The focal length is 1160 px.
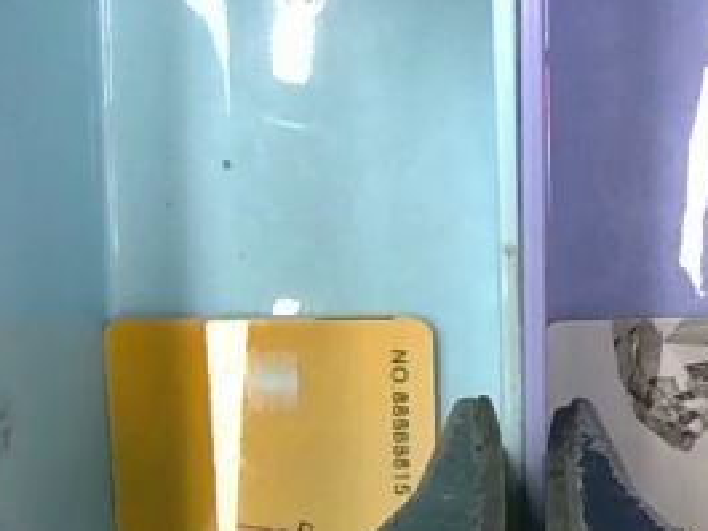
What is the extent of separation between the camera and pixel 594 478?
11.0cm

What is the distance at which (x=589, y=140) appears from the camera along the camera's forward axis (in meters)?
0.177

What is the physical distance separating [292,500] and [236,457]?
0.036 feet

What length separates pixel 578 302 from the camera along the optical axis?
17.8 cm

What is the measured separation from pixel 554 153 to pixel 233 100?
0.051 meters

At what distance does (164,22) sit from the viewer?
18.7 cm

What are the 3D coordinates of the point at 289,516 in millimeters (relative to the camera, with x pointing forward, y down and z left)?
(183, 39, 9)

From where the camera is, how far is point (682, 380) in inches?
6.92

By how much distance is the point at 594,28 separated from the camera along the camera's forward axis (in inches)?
6.91

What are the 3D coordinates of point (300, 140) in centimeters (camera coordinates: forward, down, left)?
(18.4, -2.0, 0.7)

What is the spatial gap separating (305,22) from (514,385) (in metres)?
0.086

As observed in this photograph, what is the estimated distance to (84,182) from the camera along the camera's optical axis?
183mm

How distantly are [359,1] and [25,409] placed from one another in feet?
0.253

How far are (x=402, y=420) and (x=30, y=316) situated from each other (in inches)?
2.18

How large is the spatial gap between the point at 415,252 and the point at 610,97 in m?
0.039

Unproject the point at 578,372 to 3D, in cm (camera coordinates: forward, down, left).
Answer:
(17.8, 1.7, -3.6)

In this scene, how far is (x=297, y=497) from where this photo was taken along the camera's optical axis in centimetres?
18.3

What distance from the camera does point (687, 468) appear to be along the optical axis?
0.176 metres
